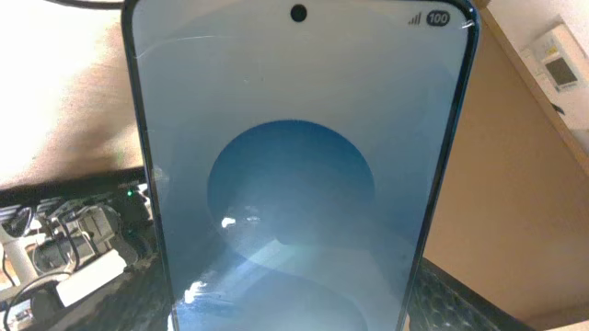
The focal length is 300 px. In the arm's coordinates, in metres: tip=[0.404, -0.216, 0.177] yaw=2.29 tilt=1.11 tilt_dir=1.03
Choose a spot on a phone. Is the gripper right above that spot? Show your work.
Phone: at (299, 92)
Where the gripper would land: (292, 271)
Gap right in the image ≈ 0.026 m
Gap up in the image ≈ 0.030 m
Image right, in the arm's axes = (cos(yaw), sin(yaw)) = (cos(2.29), sin(2.29)) = (-0.659, 0.752)
Image up, in the arm's axes = (-sin(yaw), cos(yaw)) = (-0.752, -0.659)
Move = gap right * image right + gap up * image up = 0.026 * (-0.659, 0.752) + 0.030 * (-0.752, -0.659) = (-0.040, 0.000) m
Target = tip + move = (0.404, -0.216) + (-0.040, 0.000) = (0.364, -0.216) m
Distance to move = sqrt((-0.040)^2 + 0.000^2) = 0.040 m
Lined up (within 0.02 m)? 0.040 >= 0.02, so no
